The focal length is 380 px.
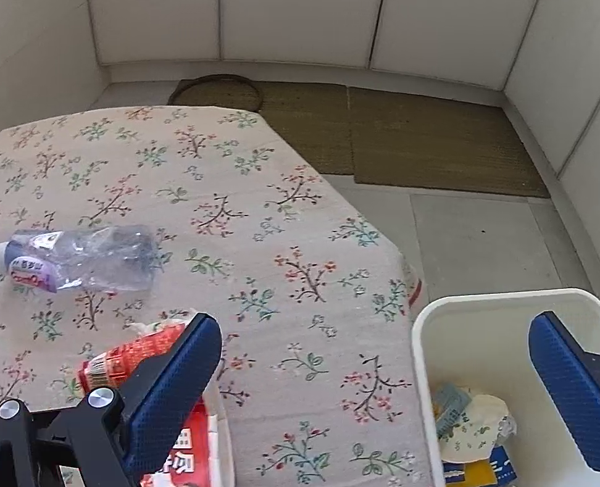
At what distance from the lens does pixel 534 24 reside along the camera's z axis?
721 mm

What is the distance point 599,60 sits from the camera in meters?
0.50

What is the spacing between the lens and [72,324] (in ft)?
0.95

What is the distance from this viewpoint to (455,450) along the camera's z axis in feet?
1.21

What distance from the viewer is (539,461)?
0.36 meters

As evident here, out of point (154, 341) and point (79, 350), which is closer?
point (154, 341)

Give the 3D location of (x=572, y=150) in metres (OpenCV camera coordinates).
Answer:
(0.558, -0.189, 0.625)

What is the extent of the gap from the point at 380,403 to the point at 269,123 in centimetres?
76.7

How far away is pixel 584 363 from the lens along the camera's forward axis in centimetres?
7.0

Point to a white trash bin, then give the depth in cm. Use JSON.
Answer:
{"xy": [507, 303], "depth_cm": 31.3}

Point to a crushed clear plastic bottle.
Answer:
(81, 266)

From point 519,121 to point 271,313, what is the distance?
954 millimetres

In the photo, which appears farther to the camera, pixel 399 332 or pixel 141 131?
pixel 141 131

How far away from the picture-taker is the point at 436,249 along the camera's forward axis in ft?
2.23

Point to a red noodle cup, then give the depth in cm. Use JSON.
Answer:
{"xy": [186, 464], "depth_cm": 20.3}

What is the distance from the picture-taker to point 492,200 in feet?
2.50

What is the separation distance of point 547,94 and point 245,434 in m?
0.90

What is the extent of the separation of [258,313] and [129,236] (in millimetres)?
134

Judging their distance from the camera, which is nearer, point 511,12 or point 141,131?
point 141,131

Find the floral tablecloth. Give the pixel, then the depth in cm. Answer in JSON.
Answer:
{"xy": [279, 241], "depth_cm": 35.2}

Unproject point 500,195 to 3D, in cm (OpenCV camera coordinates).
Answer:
(45.0, -10.6, 77.3)
